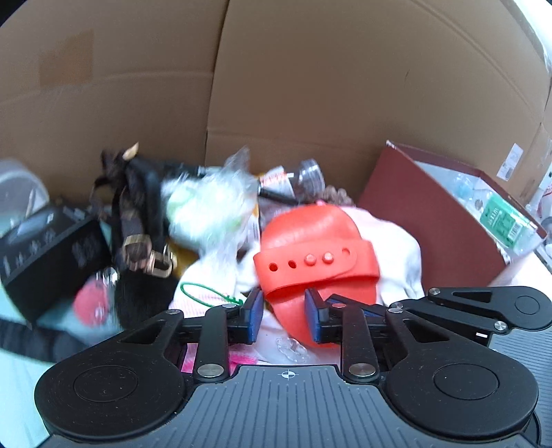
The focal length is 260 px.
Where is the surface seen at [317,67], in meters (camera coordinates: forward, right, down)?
(0.222, 0.033, -0.169)

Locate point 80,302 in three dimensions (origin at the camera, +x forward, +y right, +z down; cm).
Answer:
(14.5, -15.7, 5.3)

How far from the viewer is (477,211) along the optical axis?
0.330 meters

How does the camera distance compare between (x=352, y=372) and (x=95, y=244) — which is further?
(x=95, y=244)

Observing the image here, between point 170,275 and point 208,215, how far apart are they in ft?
0.155

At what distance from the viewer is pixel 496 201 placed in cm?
29.5

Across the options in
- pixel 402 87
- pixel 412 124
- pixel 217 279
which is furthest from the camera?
pixel 412 124

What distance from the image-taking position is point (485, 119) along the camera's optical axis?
301 mm

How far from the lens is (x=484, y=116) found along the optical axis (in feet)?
0.976

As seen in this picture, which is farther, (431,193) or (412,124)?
(412,124)

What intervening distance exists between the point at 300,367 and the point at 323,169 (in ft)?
0.899

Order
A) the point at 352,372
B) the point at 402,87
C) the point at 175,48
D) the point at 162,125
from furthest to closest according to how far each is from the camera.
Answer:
the point at 402,87, the point at 162,125, the point at 175,48, the point at 352,372

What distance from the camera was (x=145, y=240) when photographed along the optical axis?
130 mm

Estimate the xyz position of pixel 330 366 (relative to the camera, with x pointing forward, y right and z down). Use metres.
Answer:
(0.063, 0.012, 0.037)

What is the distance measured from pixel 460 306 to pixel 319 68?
0.800 feet

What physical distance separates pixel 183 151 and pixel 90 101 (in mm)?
122

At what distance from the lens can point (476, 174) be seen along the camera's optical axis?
14.56 inches

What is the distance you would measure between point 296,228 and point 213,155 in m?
0.152

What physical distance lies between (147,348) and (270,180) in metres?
0.222

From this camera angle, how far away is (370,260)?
159mm

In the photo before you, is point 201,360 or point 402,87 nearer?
point 201,360

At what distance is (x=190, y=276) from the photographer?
0.151 m

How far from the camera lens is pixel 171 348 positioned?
0.236ft
